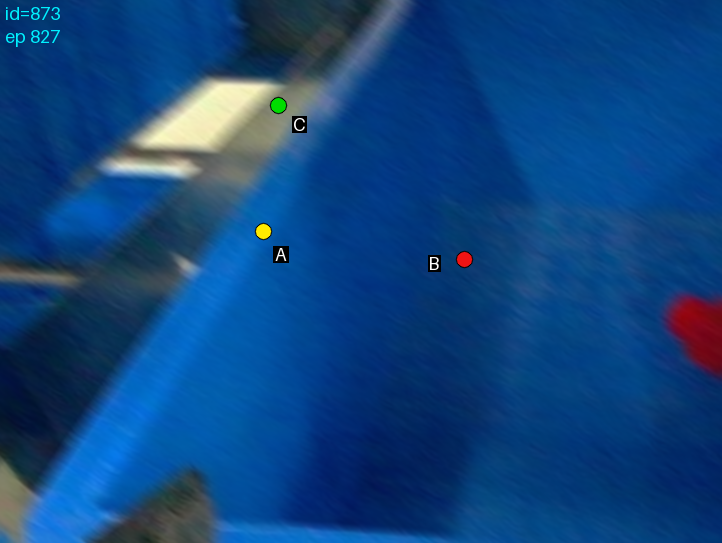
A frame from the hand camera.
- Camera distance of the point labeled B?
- 60.1 centimetres
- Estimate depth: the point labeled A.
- 32.1 centimetres
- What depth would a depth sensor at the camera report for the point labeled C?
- 81.7 centimetres
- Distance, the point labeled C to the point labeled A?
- 51.7 centimetres
